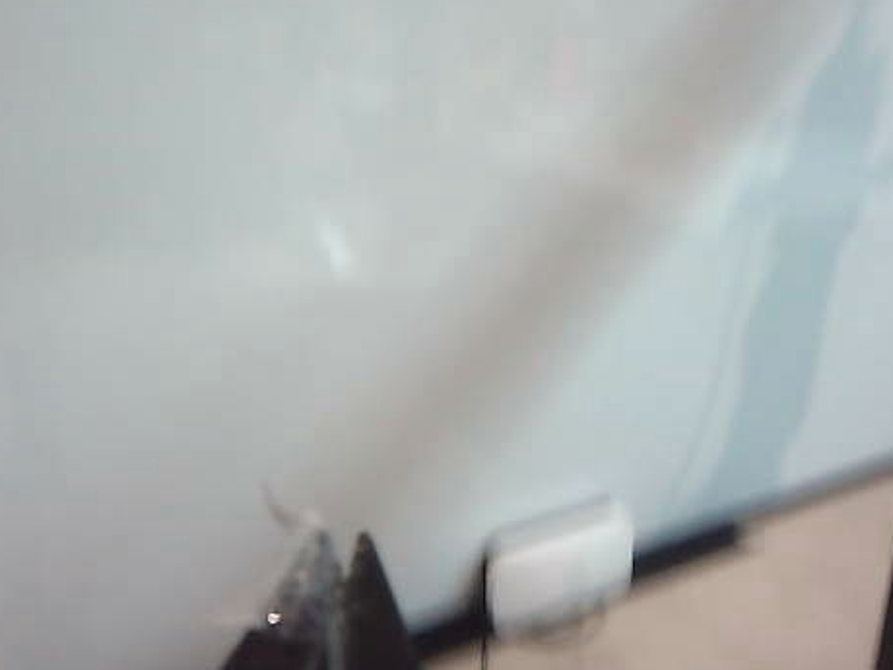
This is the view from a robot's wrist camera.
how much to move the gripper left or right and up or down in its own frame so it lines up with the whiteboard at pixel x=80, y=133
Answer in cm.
left: 17.4cm; down: 10.8cm

